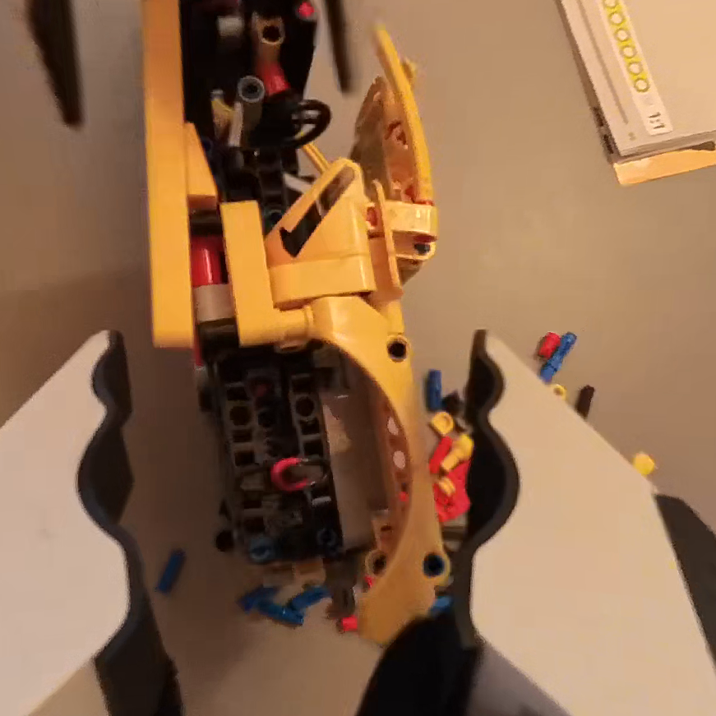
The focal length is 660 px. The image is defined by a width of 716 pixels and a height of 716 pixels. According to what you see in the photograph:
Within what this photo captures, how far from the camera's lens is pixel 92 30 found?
272 mm

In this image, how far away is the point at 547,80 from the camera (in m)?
0.30

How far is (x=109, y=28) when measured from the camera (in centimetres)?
27.3

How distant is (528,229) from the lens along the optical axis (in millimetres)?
287

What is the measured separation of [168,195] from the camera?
0.14 metres

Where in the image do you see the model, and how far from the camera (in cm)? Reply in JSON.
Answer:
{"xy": [252, 214], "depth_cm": 14.0}

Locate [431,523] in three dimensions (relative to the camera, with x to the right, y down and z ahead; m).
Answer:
(0.014, 0.036, 0.139)

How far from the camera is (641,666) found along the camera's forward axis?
6.8 cm

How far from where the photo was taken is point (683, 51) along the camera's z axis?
31.5cm

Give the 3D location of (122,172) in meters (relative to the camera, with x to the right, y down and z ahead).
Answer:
(-0.096, -0.072, 0.263)

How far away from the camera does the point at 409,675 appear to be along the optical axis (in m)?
0.12
